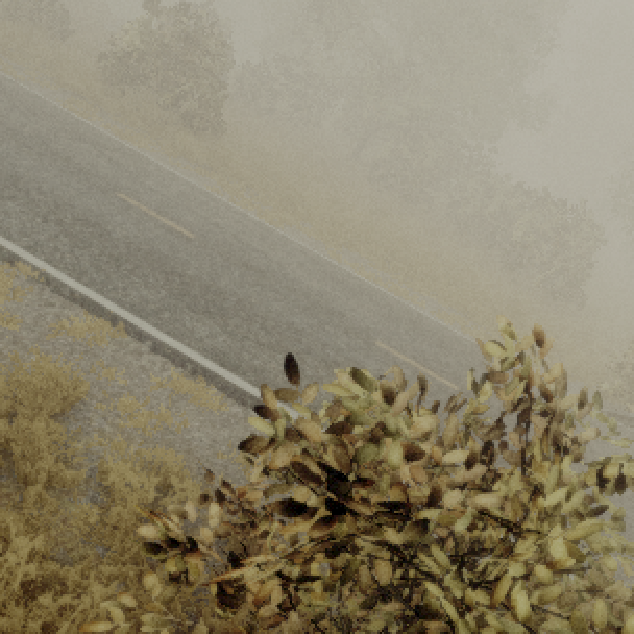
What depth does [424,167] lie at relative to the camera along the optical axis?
27.7m

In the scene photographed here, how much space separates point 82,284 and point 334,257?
7.80 meters

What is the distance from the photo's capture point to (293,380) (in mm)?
3514

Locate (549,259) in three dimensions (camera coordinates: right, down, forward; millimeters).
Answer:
(8363, -2009, 23114)

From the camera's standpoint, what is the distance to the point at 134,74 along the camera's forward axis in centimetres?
2383

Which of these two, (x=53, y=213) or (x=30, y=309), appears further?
(x=53, y=213)

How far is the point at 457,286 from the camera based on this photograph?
1966cm

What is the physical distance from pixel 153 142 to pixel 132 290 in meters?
10.4

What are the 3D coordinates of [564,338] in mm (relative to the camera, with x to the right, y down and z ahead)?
(7180, 646, 18411)

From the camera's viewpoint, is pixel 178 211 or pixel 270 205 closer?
pixel 178 211

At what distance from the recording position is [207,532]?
4.54 meters

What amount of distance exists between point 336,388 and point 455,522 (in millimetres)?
856

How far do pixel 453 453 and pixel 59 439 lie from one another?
4975mm

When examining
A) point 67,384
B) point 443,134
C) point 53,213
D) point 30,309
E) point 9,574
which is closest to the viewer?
point 9,574

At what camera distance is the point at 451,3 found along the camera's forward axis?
86.0 feet

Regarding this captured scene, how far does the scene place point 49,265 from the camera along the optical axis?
1052 cm

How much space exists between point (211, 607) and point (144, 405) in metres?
3.25

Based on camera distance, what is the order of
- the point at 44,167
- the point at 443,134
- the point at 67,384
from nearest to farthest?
1. the point at 67,384
2. the point at 44,167
3. the point at 443,134

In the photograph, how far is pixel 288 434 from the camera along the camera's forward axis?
3.45 m

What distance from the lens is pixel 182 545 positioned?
4.03 metres

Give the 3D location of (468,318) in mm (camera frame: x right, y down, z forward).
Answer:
(4093, 71, 17464)

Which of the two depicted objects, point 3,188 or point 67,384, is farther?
point 3,188

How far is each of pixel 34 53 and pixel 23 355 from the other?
57.1 ft
